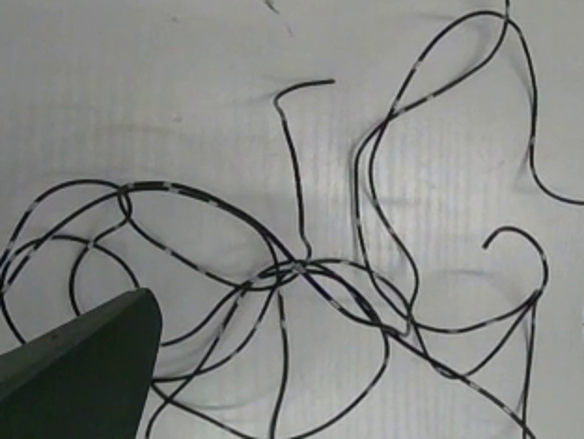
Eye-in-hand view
[request] Checking: how far is the surface at (497, 376) from my camera right now (metres)? Tell me briefly.
[reply] That's 0.288 m.
[request] From where this photo was taken, how far away is the surface at (97, 90) (metres)? Tell me briefly.
[reply] It's about 0.252 m away.
[request] How far away from the viewer does the surface at (280, 324) sit (metres)? Tell me briefly.
[reply] I'd estimate 0.270 m.
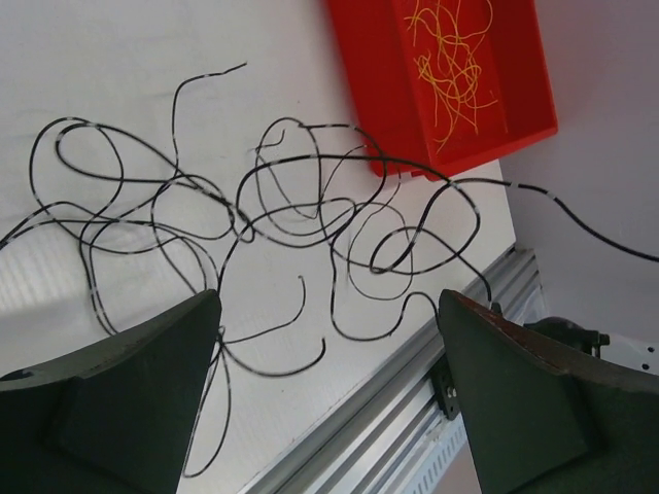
[request] Checking: how far is the surface at (335, 353) from my camera right now (metres)? Tell me briefly.
[reply] That's 0.360 m.
[request] From where this photo was taken, how far away is the surface at (187, 321) (metres)? Tell me briefly.
[reply] It's about 0.120 m away.
[request] How far away from the viewer does the surface at (115, 257) sit (metres)? Tell me briefly.
[reply] I'd estimate 0.243 m.
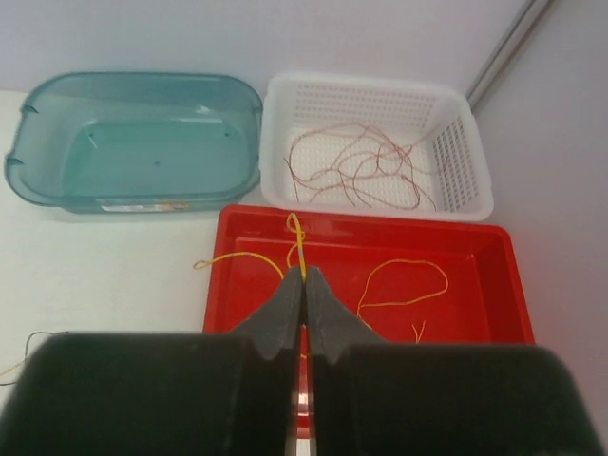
[request] Checking: how far is the surface at (550, 35) from my camera right now (metres)? Tell me briefly.
[reply] That's 0.535 m.
[request] From where this photo was taken, how far away is the surface at (577, 108) (metres)? Tell me briefly.
[reply] It's about 0.488 m away.
[request] How far away from the viewer does the surface at (162, 292) sit (metres)? Tell me briefly.
[reply] I'd estimate 0.549 m.
